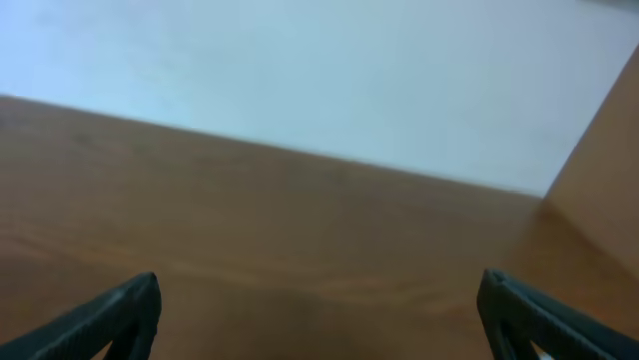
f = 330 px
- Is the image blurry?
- Yes, the image looks blurry.
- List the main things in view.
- Brown surface, pale wall, brown panel, two dark gripper fingers
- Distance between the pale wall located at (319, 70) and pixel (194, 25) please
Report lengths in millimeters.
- Approximately 212 mm.
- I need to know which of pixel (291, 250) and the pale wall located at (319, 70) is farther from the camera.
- The pale wall located at (319, 70).
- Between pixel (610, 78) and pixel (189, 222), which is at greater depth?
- Pixel (610, 78).
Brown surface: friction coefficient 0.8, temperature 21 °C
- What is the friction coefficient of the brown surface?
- 0.8
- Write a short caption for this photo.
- Blurry brown surface seen between gripper fingers
